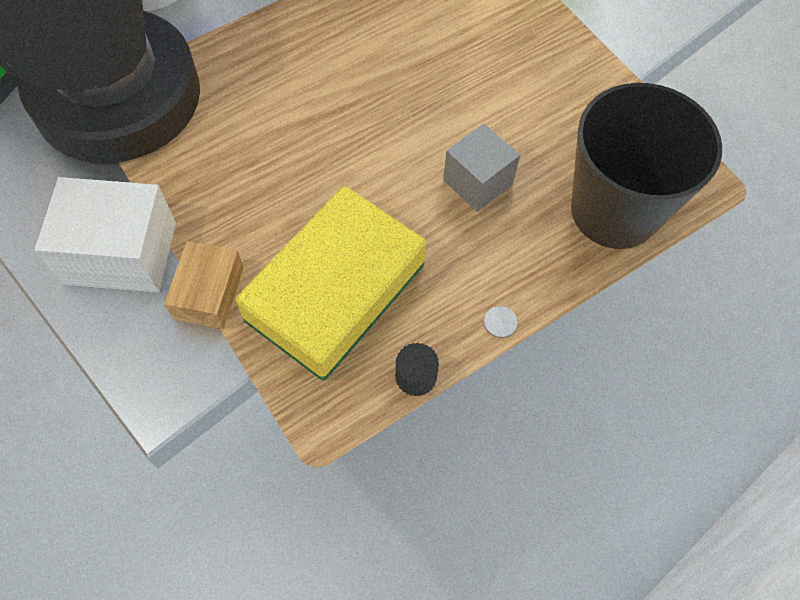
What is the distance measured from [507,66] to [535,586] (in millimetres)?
726

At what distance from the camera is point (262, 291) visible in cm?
49.3

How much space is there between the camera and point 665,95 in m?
0.506

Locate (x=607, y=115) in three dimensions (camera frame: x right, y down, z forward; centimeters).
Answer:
(13.7, -12.2, 51.9)

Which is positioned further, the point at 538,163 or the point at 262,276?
the point at 538,163

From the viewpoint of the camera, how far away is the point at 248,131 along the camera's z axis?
0.588m

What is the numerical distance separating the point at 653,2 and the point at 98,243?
18.83 inches

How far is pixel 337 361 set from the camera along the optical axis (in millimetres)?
499

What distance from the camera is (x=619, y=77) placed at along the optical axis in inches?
24.22

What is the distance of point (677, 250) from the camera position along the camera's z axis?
4.223 feet

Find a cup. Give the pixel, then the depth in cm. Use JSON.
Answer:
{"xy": [640, 158], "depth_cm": 55.2}

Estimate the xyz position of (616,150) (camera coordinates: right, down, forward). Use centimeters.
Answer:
(15.2, -10.5, 55.0)

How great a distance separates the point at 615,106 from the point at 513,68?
128 millimetres

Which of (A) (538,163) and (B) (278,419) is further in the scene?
(A) (538,163)

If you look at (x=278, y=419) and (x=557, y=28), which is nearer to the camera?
(x=278, y=419)

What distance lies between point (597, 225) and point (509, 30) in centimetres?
20.5

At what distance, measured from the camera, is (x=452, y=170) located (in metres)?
0.550

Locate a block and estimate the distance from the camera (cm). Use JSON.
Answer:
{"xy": [204, 285], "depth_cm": 50.5}

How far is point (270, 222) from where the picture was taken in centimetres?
55.4
